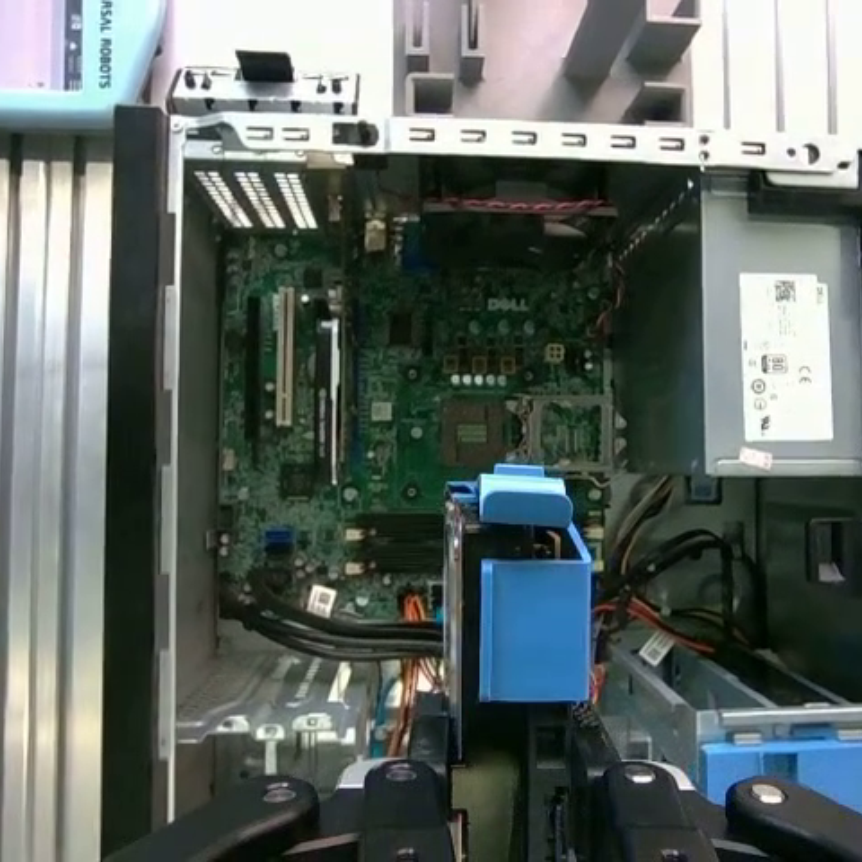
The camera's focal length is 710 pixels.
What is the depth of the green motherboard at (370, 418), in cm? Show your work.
Physical span ≈ 24.4 cm
Opposite edges: (222, 416), (615, 423)
Span in pixels = sqrt((615 - 222)^2 + (423 - 416)^2) = 393 px
Distance from the camera = focal length * physical span / span in pixels = 710 * 24.4 / 393 = 44.1 cm
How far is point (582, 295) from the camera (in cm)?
46.4
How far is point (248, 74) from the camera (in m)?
0.345
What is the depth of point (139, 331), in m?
0.290
